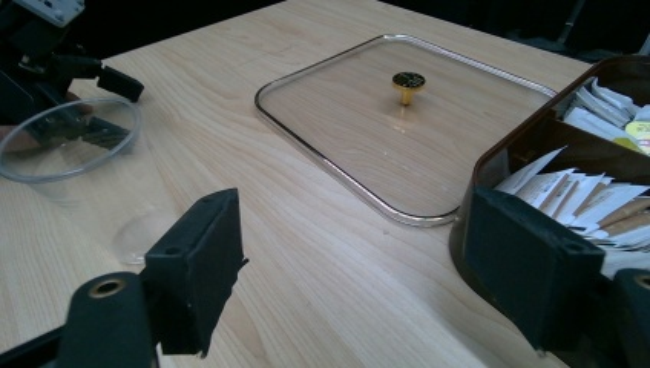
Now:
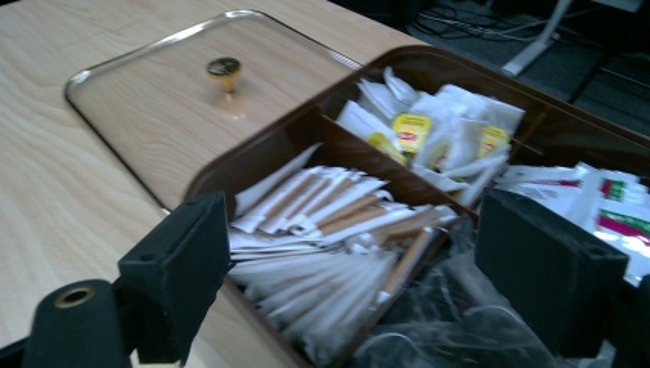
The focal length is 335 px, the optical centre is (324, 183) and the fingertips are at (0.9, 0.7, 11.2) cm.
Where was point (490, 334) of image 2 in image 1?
out of view
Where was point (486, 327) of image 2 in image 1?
out of view
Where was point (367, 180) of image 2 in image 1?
[615, 185]
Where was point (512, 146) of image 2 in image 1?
out of view
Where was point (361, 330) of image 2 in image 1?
out of view
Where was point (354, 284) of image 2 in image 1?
out of view
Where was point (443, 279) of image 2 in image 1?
out of view
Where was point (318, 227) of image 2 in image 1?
[600, 228]
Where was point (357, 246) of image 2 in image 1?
out of view
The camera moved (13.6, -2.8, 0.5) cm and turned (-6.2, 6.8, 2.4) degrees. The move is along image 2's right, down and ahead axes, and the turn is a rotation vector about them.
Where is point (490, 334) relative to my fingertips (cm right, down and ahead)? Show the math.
Match in image 1: out of view, so can't triangulate
Depth ~ 14.3 cm
Right of the camera = (x - centre x) * depth / focal length = (490 - 324) * 14.3 / 335 = 7.1 cm
Down from the camera = (y - centre y) * depth / focal length = (334 - 183) * 14.3 / 335 = 6.4 cm
From the fingertips = (right, down, depth) - fingertips = (7.1, 6.4, 14.3) - (0.9, 0.7, 11.2) = (6.2, 5.7, 3.1) cm
If I closed now, would that point be between the fingertips? no
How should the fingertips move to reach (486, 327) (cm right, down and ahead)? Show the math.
Match in image 1: out of view, so can't triangulate
Depth ~ 14.5 cm
Right of the camera = (x - centre x) * depth / focal length = (486 - 324) * 14.5 / 335 = 7.0 cm
Down from the camera = (y - centre y) * depth / focal length = (327 - 183) * 14.5 / 335 = 6.2 cm
From the fingertips = (right, down, depth) - fingertips = (7.0, 6.2, 14.5) - (0.9, 0.7, 11.2) = (6.1, 5.5, 3.3) cm
If I closed now, would that point be between the fingertips? no
